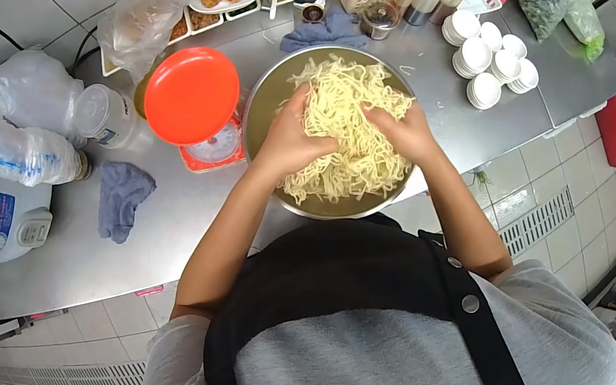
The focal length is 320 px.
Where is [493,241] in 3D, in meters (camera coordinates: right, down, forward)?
(0.240, 0.071, 0.360)

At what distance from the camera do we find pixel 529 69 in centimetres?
55.5

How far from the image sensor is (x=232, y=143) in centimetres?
58.1

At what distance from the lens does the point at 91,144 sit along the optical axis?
1.995ft

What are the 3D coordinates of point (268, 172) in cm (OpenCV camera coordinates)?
(-4.5, -2.2, 35.5)

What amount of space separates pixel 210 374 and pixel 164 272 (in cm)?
45.8

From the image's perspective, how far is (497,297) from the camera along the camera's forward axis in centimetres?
22.9

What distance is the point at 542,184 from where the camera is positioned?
55.72 inches

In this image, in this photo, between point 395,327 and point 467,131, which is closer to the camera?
point 395,327

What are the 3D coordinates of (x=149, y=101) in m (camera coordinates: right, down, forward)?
(-0.265, -0.141, 0.458)

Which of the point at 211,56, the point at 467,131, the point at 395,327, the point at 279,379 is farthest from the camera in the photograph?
the point at 467,131

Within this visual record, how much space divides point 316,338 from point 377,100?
0.28 metres

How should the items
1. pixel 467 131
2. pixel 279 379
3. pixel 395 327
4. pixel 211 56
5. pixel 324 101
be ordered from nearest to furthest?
pixel 279 379
pixel 395 327
pixel 324 101
pixel 211 56
pixel 467 131

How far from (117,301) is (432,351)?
1.66 meters

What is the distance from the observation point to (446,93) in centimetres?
63.0

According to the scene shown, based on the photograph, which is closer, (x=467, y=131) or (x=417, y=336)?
(x=417, y=336)

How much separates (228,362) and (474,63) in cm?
67.3

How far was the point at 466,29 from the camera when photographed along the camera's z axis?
0.55 meters

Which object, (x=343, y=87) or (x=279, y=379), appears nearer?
(x=279, y=379)

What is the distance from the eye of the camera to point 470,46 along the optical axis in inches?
21.71

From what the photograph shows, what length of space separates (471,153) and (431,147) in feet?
1.06

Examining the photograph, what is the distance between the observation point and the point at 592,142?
1.40 metres

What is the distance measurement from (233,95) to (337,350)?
391mm
